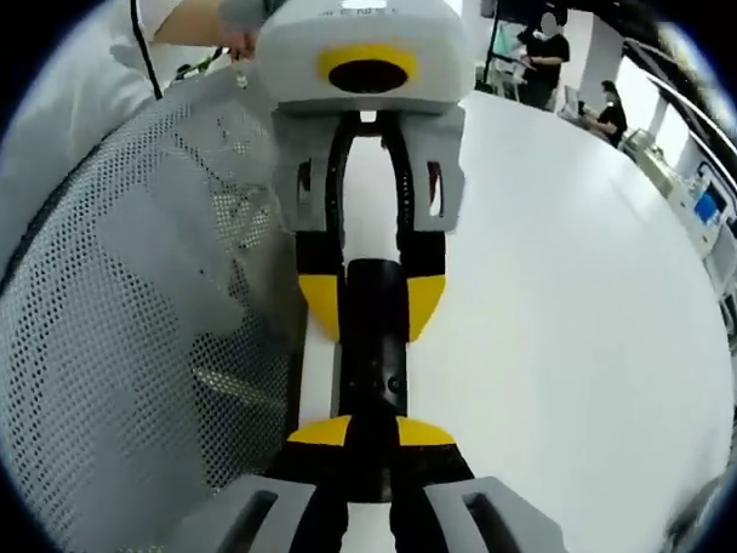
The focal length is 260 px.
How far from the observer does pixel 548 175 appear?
0.954 ft

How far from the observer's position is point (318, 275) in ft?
0.44

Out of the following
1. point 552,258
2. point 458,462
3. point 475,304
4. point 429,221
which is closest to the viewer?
point 458,462

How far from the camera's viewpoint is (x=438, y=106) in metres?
0.09

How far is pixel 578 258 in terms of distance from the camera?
19.9 cm

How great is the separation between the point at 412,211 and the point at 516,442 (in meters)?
0.15

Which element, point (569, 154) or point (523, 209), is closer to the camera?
point (523, 209)

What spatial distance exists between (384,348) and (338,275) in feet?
0.16

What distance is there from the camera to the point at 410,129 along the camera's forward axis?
0.10 metres

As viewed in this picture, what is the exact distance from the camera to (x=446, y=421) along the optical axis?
0.13 m

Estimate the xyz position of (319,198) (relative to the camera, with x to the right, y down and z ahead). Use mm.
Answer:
(-24, -38, 119)

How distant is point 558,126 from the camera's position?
1.588 ft

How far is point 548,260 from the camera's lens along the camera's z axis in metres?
0.20

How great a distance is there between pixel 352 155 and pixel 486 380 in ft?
0.88

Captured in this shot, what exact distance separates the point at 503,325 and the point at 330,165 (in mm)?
151

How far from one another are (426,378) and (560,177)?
1.226 feet

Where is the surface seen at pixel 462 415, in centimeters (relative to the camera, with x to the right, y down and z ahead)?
(5.6, 8.2, 12.9)

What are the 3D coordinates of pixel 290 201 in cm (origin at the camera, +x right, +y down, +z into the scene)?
(-3.9, -3.7, 11.9)

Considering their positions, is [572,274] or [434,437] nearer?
[434,437]

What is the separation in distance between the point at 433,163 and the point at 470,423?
0.474 ft

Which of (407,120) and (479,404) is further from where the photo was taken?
(479,404)

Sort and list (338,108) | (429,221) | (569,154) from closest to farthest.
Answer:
(338,108) → (429,221) → (569,154)

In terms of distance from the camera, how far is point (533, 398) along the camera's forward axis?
0.13 metres
